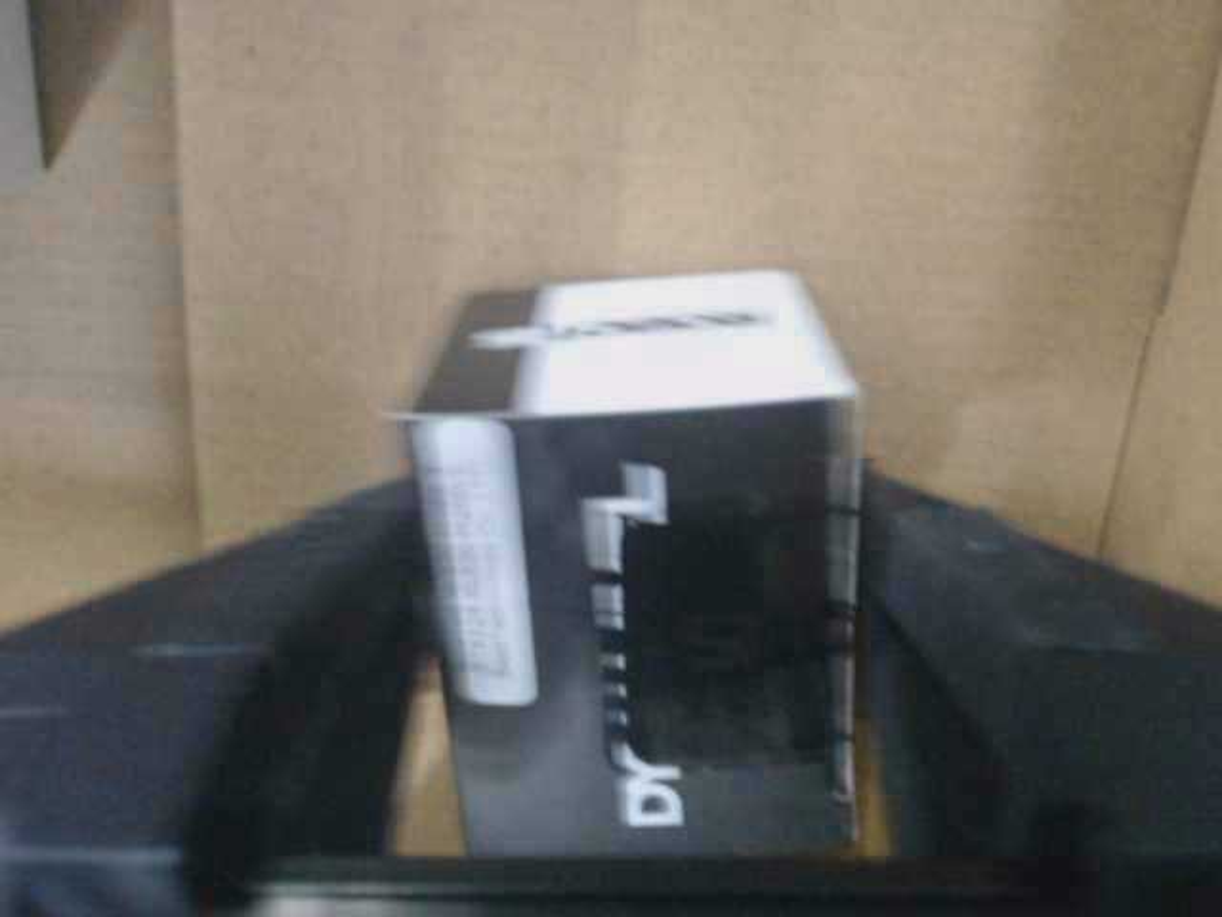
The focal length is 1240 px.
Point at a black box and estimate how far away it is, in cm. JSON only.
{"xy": [634, 447], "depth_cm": 12.2}
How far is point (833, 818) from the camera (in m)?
0.140
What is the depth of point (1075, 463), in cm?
18.2
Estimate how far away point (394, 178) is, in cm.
17.0
